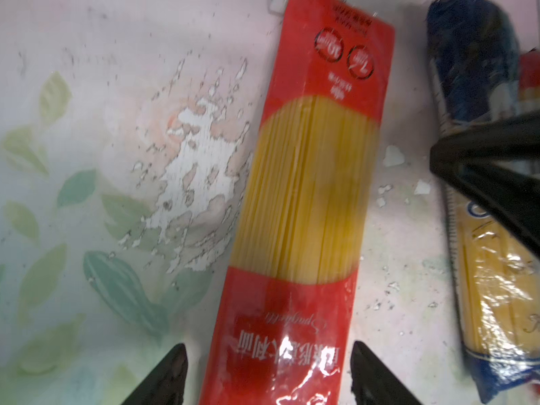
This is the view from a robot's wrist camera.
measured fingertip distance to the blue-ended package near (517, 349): 0.19 metres
